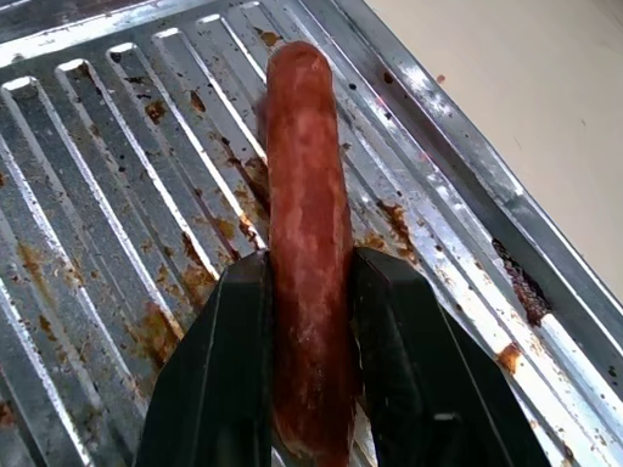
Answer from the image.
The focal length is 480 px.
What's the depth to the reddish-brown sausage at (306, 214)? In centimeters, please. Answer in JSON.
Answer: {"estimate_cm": 9.5}
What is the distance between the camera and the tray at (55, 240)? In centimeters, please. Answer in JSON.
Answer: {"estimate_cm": 10.7}
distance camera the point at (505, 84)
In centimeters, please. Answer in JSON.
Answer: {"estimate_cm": 16.4}
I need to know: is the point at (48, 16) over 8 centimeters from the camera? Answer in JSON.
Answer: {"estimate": true}
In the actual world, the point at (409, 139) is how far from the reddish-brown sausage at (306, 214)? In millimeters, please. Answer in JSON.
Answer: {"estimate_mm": 63}
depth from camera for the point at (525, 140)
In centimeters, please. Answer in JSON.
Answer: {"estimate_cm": 15.5}
